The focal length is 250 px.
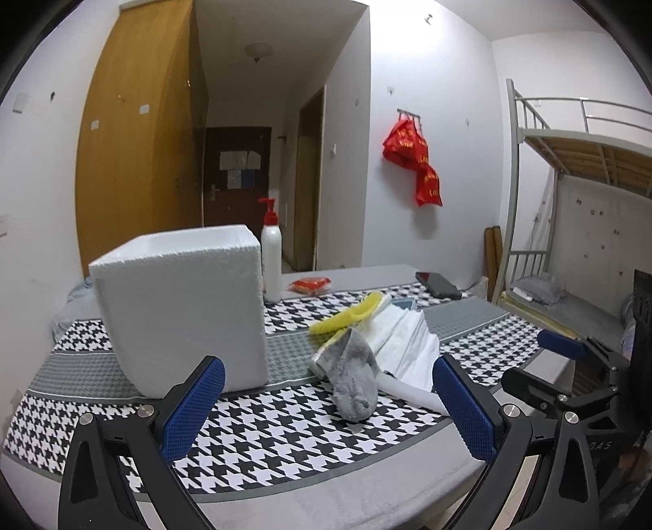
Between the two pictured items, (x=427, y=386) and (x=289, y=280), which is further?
(x=289, y=280)

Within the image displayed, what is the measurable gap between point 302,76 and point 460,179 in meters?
2.350

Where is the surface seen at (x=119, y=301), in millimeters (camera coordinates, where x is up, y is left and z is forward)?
(-16, 187, 167)

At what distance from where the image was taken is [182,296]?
7.63 inches

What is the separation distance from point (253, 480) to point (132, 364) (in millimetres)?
162

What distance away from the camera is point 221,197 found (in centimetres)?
343.8

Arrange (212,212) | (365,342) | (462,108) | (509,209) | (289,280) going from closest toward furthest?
(365,342)
(289,280)
(509,209)
(462,108)
(212,212)

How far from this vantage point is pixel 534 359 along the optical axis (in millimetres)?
297

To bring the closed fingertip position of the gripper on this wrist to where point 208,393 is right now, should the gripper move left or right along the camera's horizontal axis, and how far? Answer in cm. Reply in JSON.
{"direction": "left", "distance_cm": 5.0}

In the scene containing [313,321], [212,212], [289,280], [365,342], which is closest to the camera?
[365,342]

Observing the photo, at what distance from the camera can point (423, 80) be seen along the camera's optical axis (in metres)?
1.292

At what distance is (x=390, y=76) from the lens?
3.983ft

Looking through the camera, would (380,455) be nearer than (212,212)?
Yes

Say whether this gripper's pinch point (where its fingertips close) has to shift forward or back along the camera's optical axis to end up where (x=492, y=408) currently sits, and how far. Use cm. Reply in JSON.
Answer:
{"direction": "back", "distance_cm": 6.5}

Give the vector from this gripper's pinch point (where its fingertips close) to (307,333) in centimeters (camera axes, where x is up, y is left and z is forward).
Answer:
(-4.2, 3.1, 25.3)

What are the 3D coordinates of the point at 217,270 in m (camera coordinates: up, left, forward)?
(0.011, 0.095, 0.201)

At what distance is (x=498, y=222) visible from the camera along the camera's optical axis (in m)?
2.058

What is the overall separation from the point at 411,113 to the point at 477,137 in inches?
31.44

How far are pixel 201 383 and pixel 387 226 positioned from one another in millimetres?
1614

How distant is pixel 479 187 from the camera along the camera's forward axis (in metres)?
1.808

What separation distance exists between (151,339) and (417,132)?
5.948ft

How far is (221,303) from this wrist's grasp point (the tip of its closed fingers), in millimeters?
126

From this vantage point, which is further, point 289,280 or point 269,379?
point 289,280

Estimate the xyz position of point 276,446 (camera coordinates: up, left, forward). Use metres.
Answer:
(-0.148, 0.047, 0.191)

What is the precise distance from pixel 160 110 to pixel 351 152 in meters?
1.295

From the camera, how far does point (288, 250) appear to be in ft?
11.007

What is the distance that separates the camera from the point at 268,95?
9.893 ft
